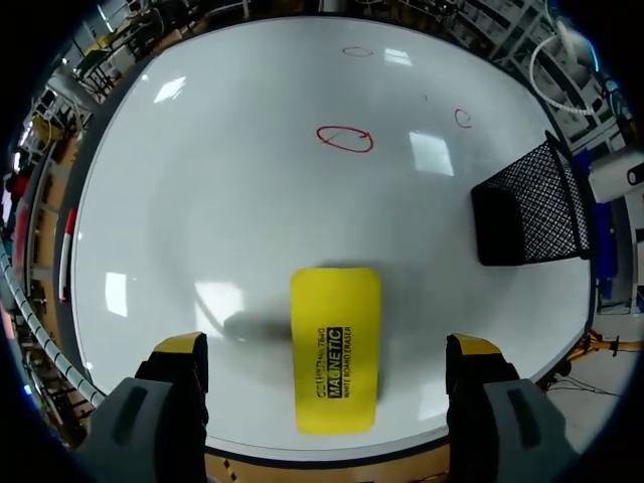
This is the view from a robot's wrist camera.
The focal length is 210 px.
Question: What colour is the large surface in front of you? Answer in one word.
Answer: White

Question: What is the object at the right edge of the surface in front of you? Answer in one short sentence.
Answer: It is a black mesh container, like a pen holder.

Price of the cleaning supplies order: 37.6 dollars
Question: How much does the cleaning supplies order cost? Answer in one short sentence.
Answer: The cleaning supplies order costs 37.6 dollars.

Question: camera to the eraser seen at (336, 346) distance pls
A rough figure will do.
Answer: It's roughly 0.11 meters from the lens.

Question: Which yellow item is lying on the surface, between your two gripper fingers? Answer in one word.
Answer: Eraser

